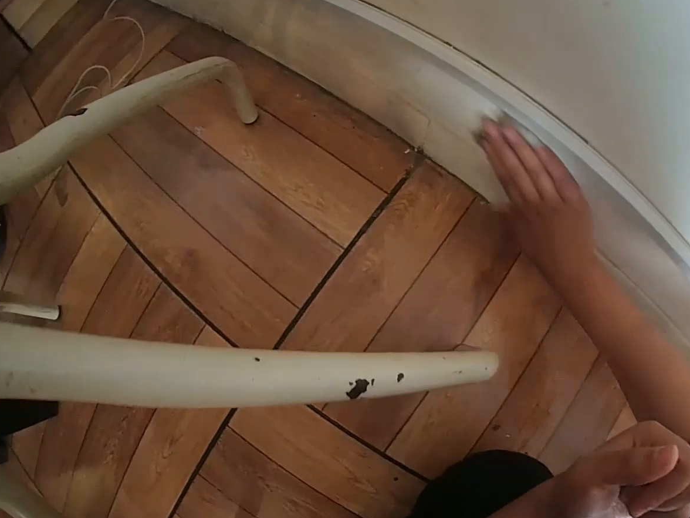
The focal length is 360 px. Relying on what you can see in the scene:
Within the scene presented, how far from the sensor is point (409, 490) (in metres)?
0.346

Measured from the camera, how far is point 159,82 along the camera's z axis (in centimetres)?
21.9

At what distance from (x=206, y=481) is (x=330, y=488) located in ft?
0.508

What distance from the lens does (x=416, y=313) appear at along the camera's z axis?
1.278ft

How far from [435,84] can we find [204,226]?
30.7 cm

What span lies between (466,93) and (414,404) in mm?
324

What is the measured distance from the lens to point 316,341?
388 mm

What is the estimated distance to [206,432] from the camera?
1.219 ft

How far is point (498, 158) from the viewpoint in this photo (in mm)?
304

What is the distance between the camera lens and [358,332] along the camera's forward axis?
0.388 m

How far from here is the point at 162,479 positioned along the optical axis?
36.0cm

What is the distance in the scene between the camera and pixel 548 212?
290 mm

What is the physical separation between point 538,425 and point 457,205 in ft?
0.929

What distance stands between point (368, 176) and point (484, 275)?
179 mm

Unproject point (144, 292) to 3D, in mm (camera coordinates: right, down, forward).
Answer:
(-257, 37, 405)

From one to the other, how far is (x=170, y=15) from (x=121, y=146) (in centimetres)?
28.6

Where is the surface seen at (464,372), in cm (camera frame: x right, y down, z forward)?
(7.3, 7.1, 20.9)

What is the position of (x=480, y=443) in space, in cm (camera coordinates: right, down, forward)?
(14.7, 21.1, 35.2)
